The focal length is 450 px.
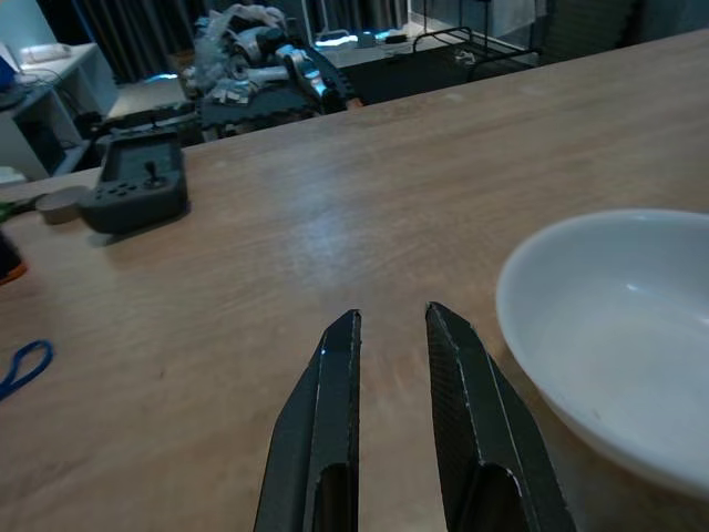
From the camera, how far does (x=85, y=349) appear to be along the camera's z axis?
0.898ft

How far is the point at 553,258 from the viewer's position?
219mm

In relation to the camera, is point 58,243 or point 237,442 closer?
point 237,442

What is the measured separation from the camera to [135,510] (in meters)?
0.19

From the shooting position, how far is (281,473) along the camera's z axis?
6.6cm

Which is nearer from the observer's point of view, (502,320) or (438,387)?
(438,387)

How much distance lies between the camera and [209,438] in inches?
8.36

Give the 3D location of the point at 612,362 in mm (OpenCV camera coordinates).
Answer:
(116, 45, 207)

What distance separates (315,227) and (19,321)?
0.21 metres

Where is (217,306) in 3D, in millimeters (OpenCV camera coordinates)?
(-91, 27, 292)

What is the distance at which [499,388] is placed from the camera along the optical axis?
2.97 inches

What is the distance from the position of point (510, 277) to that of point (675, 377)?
0.279ft

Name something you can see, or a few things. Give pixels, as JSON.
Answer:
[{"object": "white bowl", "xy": [619, 323]}]

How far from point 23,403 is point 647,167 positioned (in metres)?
0.45

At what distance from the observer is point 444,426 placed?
0.08 m

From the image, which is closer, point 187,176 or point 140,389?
point 140,389

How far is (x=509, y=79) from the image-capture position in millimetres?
591

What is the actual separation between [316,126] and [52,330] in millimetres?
355
